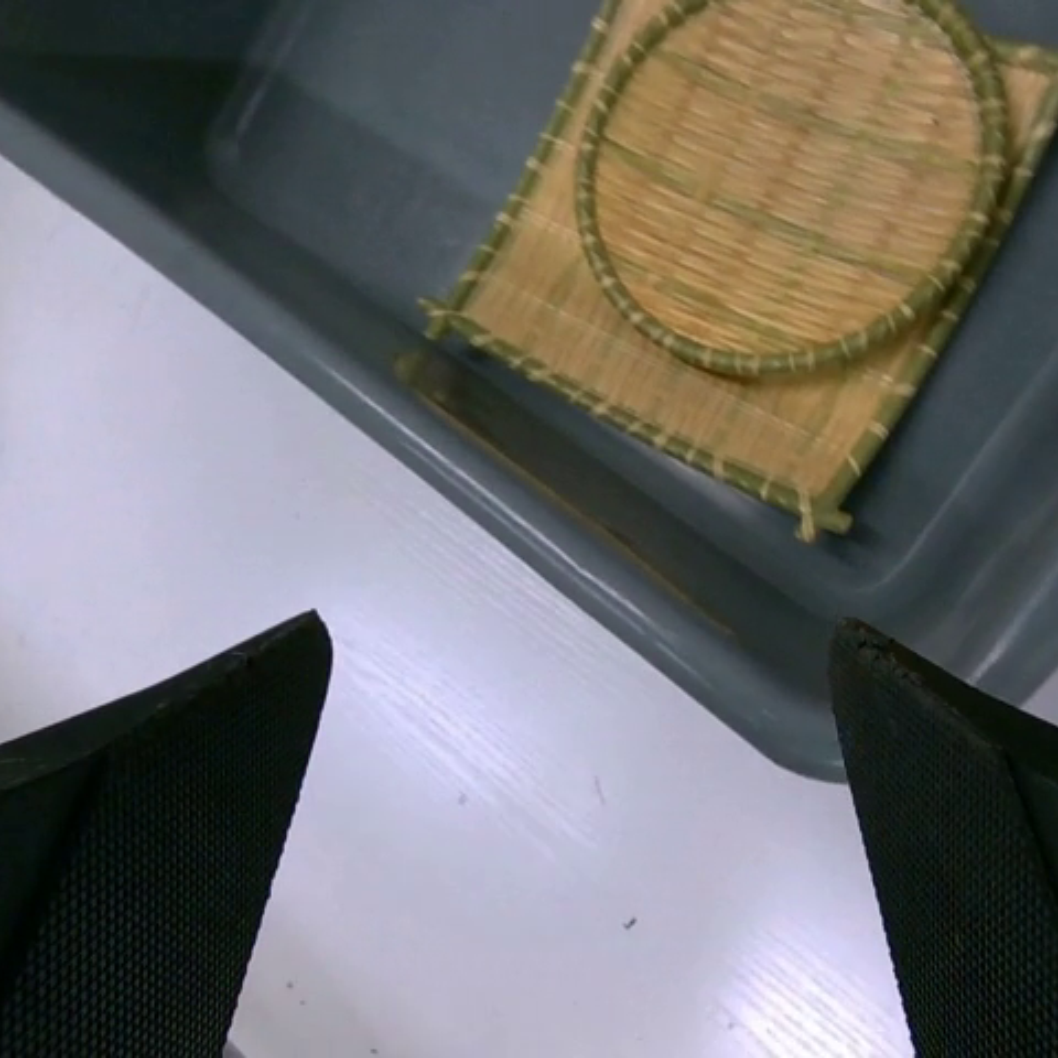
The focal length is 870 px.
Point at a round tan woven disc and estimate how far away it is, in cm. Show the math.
Position in the image: (790, 166)
Endpoints: (578, 187), (999, 187)
Size in the image = 999 − 578 = 421 px
Real size ≈ 18.0 cm
Depth = focal length × real size / size in the image = 870 × 18.0 / 421 = 37.2 cm
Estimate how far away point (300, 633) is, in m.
0.137
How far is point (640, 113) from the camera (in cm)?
39.9
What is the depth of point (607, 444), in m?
0.405
